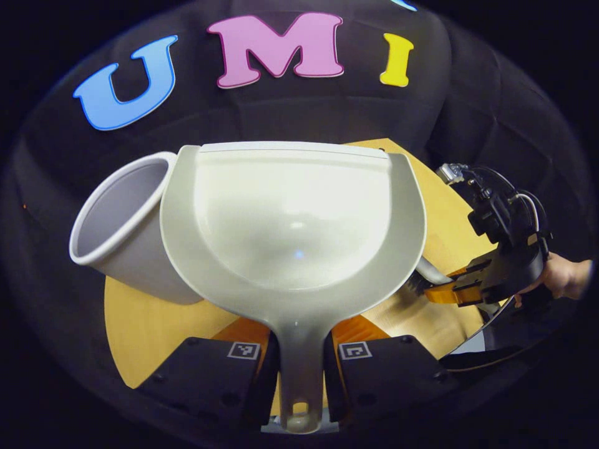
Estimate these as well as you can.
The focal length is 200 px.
Input: Depth estimate for point (264, 257), please.
Output: 15.0 cm.
Input: Depth estimate for point (354, 149), please.
Output: 15.6 cm.
Input: Depth estimate for point (210, 100), please.
Output: 38.7 cm.
Input: Depth estimate for the pale grey dustpan @ (293, 218), please.
Output: 16.0 cm.
Input: Depth estimate for point (407, 181), please.
Output: 14.8 cm.
Input: Depth estimate for point (238, 221), please.
Output: 15.6 cm.
